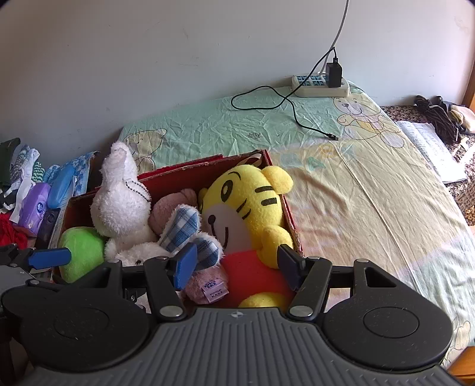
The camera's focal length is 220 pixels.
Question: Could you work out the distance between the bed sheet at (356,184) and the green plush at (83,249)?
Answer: 43.4 centimeters.

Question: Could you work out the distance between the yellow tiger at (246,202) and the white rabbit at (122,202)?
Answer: 13.0 centimeters.

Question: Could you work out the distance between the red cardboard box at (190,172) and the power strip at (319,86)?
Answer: 48.0 centimeters.

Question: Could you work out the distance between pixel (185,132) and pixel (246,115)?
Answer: 16.2 centimeters.

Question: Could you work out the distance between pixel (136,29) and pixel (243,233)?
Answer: 57.1 centimeters.

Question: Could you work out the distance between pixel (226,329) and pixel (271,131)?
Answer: 47.9 centimeters.

